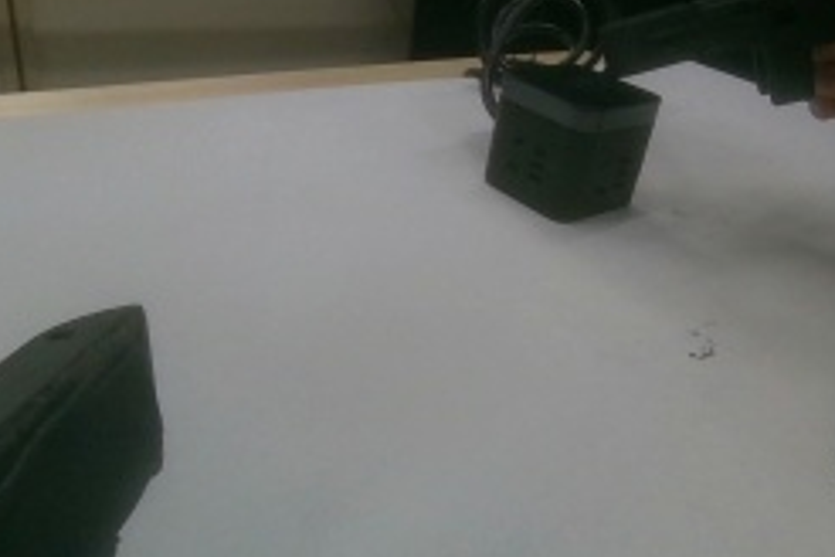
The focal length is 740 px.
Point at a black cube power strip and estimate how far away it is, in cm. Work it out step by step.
Position in the image: (575, 117)
Edges: (546, 214), (586, 73)
Size in the image = √((586 − 546)² + (214 − 73)²) = 147 px
Real size ≈ 6.9 cm
Distance = focal length × real size / size in the image = 740 × 6.9 / 147 = 34.7 cm
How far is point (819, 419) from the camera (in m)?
0.246
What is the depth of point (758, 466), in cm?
22.1
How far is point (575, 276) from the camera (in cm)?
30.6
